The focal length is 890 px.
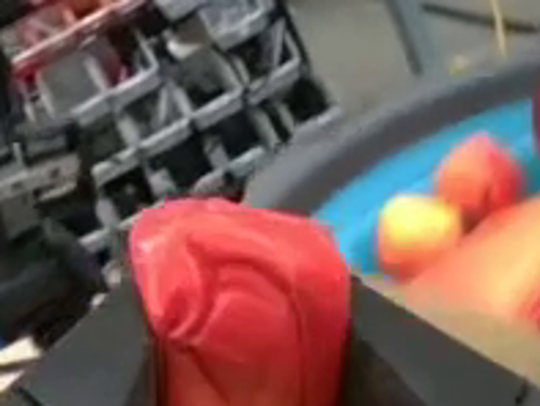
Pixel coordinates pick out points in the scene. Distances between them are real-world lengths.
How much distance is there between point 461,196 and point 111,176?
2.034 metres

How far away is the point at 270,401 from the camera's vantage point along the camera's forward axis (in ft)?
0.303

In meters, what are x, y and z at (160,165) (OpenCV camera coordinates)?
(-0.298, -0.100, 2.342)

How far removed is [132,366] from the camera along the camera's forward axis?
0.078 m

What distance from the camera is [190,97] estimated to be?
233.8cm

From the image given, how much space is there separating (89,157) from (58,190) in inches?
0.94

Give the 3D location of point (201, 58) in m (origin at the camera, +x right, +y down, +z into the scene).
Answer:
(-0.190, -0.386, 2.355)

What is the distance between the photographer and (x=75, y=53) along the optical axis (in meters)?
2.232

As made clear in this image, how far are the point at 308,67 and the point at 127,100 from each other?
0.494 metres

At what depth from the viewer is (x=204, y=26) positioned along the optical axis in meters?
2.281

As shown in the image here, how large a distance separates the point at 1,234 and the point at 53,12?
1.880 metres

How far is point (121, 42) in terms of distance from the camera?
2.275 meters

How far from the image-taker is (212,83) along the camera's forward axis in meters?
2.361

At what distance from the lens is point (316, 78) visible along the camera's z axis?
239.3cm

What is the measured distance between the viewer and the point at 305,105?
2.399 m

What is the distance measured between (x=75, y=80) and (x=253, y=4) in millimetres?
500

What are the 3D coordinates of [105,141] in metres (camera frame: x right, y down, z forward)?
(-0.440, -0.164, 2.308)

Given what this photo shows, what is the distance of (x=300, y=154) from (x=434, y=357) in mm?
255
